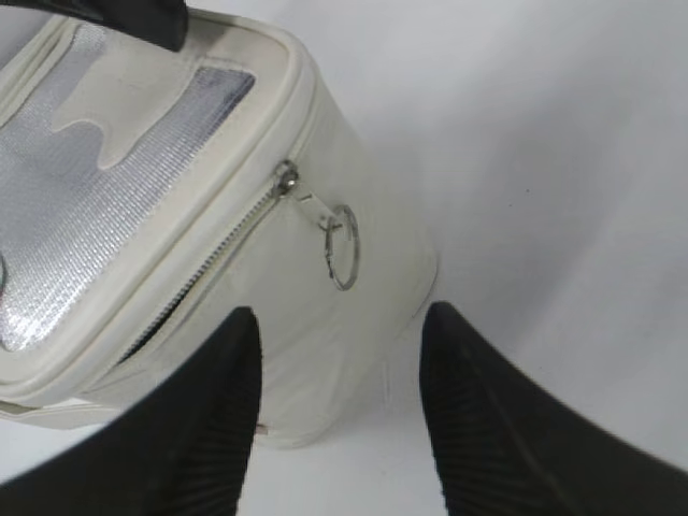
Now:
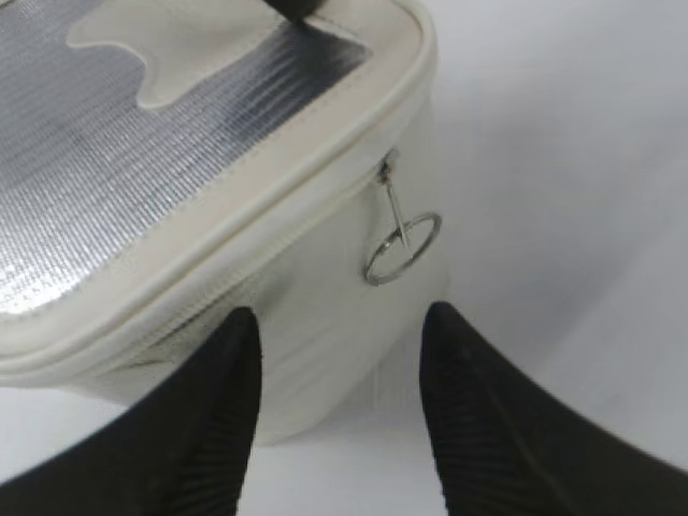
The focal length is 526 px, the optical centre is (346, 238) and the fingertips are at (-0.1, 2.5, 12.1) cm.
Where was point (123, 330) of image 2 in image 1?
[96, 345]
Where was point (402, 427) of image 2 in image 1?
[414, 422]
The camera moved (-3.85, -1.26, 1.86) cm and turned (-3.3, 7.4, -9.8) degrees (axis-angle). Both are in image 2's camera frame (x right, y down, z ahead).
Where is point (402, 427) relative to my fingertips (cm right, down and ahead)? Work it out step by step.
Match in image 1: (414, 422)
Lens distortion: small
With the camera's turn undone = (414, 422) rotated by (3.3, -7.4, 9.8) degrees = (316, 391)
Parallax in x = 316 − 402 = -86 px
Pixels from centre = 316 − 346 = -30 px
Depth = (focal length × move right − pixels from centre × move ahead) / parallax = (526 × (-3.85) − (-30) × 1.86) / (-86) = (-2025.1 − (-55.8)) / (-86) = -1969.3 / (-86) = 22.9 cm
Right of the camera = (x − centre x) × depth / focal length = (402 − 346) × 22.9 / 526 = 2.4 cm
Down from the camera = (y − centre y) × depth / focal length = (427 − 238) × 22.9 / 526 = 8.2 cm
Offset = (right, down, depth) − fingertips = (2.4, 8.2, 22.9) − (-0.1, 2.5, 12.1) = (2.5, 5.7, 10.8) cm
If I closed now, would that point be between the fingertips? no
